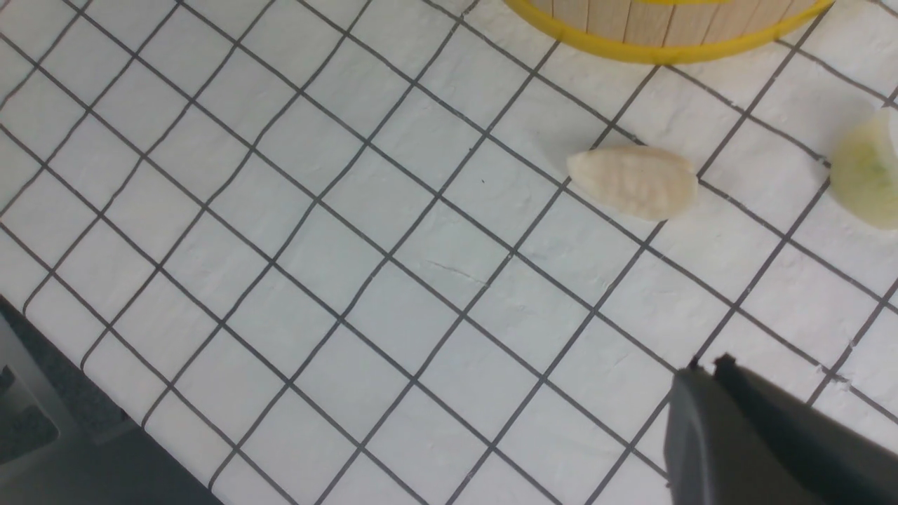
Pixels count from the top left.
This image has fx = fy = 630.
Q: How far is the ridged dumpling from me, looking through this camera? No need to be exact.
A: 12 inches.
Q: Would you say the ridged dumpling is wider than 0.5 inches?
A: Yes.
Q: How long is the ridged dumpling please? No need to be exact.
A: 2 inches.
